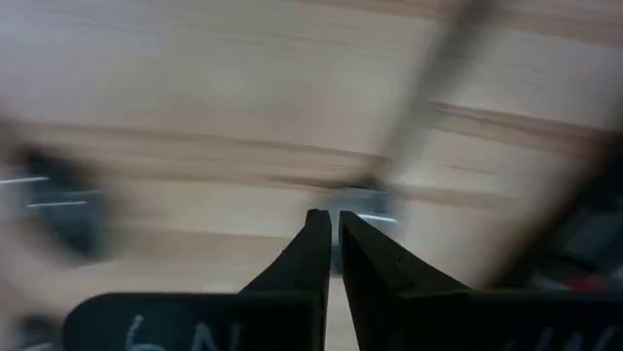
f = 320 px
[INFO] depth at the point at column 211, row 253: 17.9 centimetres
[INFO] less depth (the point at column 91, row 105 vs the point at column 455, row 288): the point at column 455, row 288
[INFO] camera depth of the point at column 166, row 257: 17.9 centimetres
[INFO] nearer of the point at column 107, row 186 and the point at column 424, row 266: the point at column 424, row 266
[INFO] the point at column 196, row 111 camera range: 12.4 centimetres
